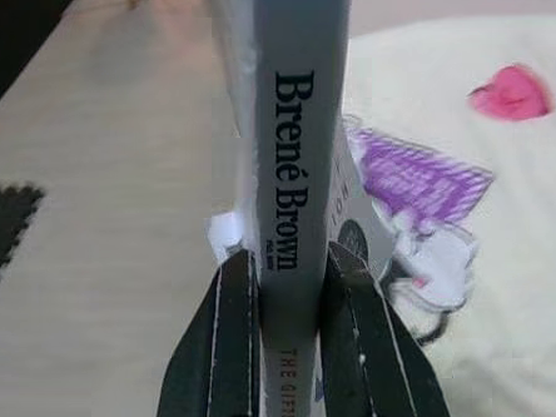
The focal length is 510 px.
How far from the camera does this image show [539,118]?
0.48 m

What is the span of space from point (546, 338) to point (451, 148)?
0.634 feet

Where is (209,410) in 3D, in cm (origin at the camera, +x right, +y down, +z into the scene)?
(-0.9, 2.6, 6.7)

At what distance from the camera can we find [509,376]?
0.33 m

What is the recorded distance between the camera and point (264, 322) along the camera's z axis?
9.5cm

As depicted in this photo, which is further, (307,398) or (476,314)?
(476,314)

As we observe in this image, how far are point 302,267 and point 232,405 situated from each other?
26 mm

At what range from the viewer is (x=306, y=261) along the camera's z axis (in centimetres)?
8.5

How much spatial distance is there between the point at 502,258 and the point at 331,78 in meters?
0.37

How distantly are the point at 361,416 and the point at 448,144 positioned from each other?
0.44 meters

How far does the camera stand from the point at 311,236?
8.1 cm

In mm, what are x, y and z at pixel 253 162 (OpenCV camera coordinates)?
(-3, -6, 72)

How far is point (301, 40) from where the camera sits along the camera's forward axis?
2.44 inches

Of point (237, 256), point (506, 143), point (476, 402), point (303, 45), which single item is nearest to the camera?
point (303, 45)

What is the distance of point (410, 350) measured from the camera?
7.6cm

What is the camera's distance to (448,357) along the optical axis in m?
0.35

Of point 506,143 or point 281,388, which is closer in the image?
point 281,388

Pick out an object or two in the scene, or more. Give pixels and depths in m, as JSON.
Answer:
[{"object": "book", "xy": [289, 109], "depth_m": 0.067}]
